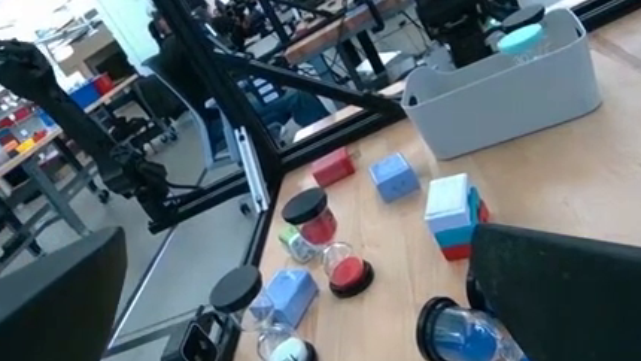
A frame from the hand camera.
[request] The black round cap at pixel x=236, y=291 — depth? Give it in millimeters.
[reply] About 379 mm
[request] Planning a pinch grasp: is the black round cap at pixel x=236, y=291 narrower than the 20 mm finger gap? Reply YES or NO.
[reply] NO
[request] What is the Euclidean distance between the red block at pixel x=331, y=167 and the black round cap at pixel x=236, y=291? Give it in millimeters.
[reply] About 354 mm
